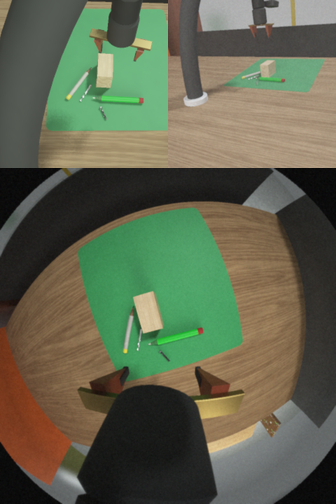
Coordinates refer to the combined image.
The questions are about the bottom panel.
Distance of the marker near (177, 336) from the lens?
Answer:
29.4cm
Where along the depth axis is the block near (148, 312), counting from the camera?
Answer:
23.6cm
How far is the bolt near (165, 356) from where the picture was taken?
Answer:
31.6cm
How far from the camera would you say the point at (260, 320) is?
Answer:
30.3cm
